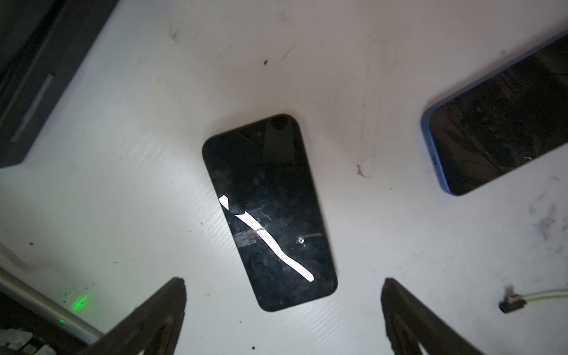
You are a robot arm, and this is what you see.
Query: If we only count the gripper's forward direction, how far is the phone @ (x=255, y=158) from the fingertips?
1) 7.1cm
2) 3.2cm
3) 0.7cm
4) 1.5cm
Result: 1)
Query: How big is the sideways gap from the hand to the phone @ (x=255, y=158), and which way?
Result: Left by 2.0cm
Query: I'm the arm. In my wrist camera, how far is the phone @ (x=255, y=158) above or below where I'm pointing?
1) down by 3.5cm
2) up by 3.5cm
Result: 2)
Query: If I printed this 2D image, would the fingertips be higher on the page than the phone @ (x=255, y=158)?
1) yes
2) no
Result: 2)
